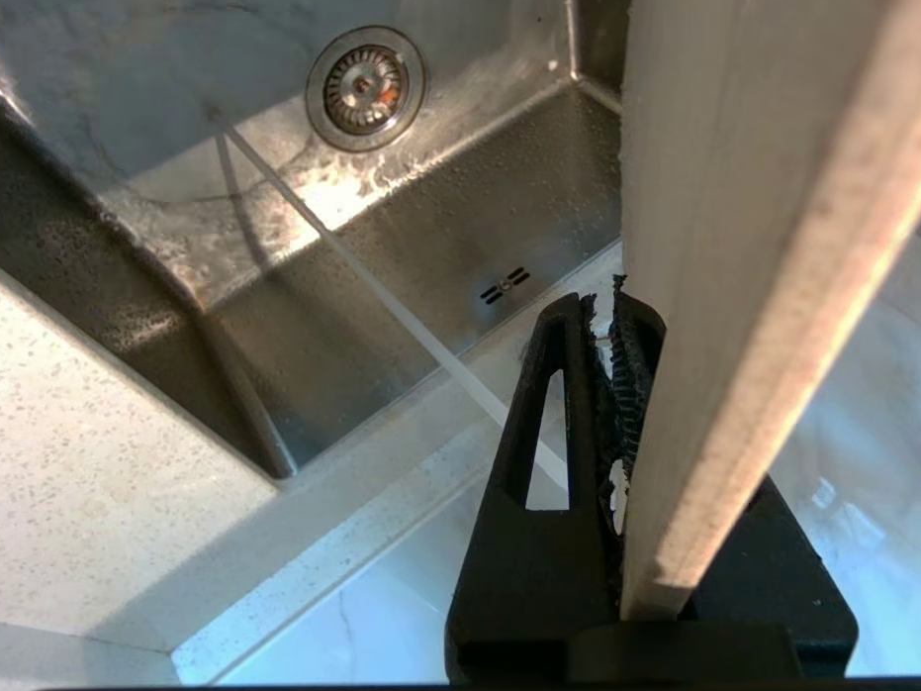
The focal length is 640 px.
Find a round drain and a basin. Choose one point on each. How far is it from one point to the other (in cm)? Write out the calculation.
Round drain: pixel (365, 87), depth ≈ 56.1 cm
Basin: pixel (83, 80), depth ≈ 41.9 cm
Offset across the image ≈ 15.6 cm
Depth offset = 56.1 − 41.9 = 14.2 cm
Distance = √(offset across the image² + depth offset²) = √(15.6² + 14.2²) = 21.1 cm
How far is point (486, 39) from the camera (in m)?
0.610
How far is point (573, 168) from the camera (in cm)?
65.1
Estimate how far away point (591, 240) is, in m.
0.605
